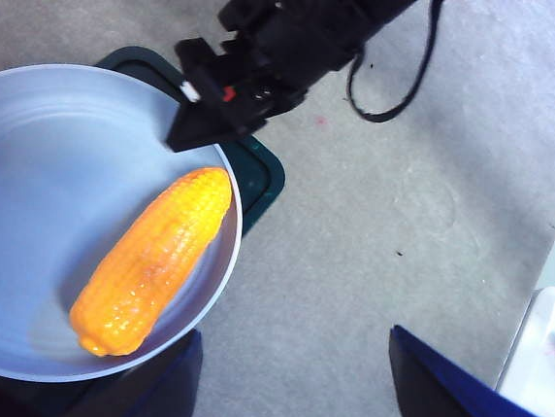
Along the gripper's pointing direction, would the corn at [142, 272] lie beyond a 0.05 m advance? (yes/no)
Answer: Yes.
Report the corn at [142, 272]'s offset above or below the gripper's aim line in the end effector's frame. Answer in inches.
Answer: 1.5 in down.
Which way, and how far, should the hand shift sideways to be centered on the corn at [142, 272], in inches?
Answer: 3.5 in to the left.
